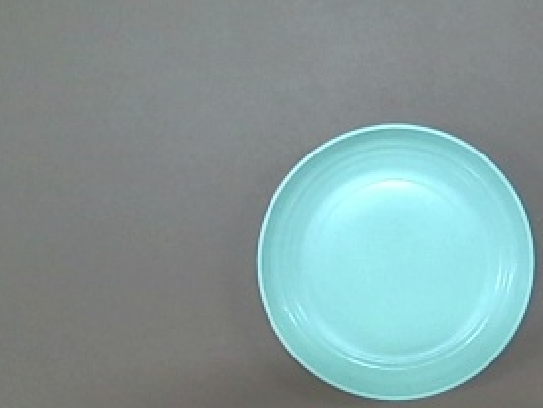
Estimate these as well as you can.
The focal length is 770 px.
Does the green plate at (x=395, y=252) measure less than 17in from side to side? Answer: yep
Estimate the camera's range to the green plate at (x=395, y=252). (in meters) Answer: It's 0.565m away.
